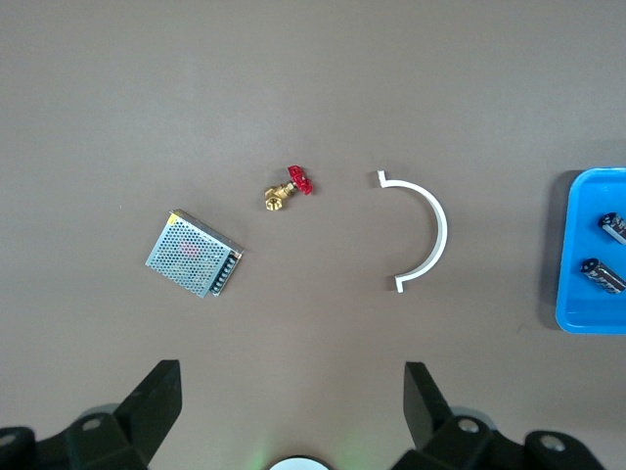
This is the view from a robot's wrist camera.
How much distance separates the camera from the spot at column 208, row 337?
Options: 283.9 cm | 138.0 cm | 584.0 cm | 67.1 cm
67.1 cm
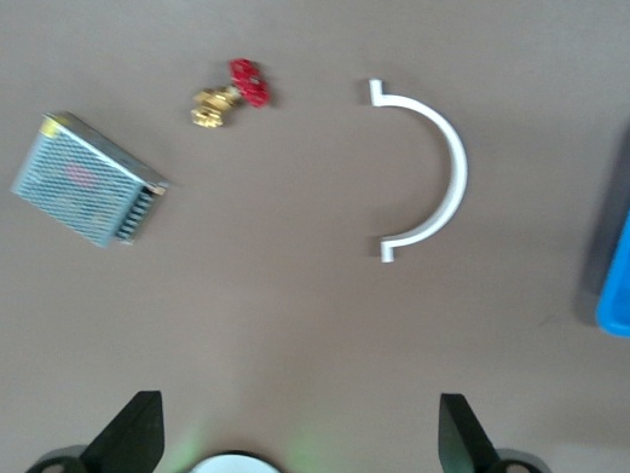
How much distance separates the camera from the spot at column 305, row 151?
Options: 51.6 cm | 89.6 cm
51.6 cm
